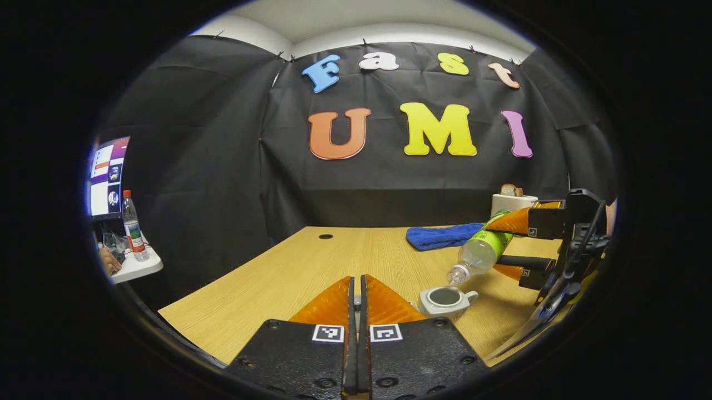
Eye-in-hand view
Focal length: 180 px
What's the depth of pixel (401, 287) in this frame in centimetres? Digits only.
Answer:
29.6
how far away is pixel (408, 173) from the open teapot seen at (445, 300)
Measure in centimetres. Digits only.
Answer:
60.8
Let me know whether the open teapot seen at (445, 300) is farther from the camera than 10 cm.
Answer:
yep
Could you estimate how far pixel (408, 173) is from the camera in centimetres? Digits only.
Answer:
70.1
how much behind pixel (264, 253) is pixel (250, 174)
Measure in centimetres. Digits only.
Answer:
29.2
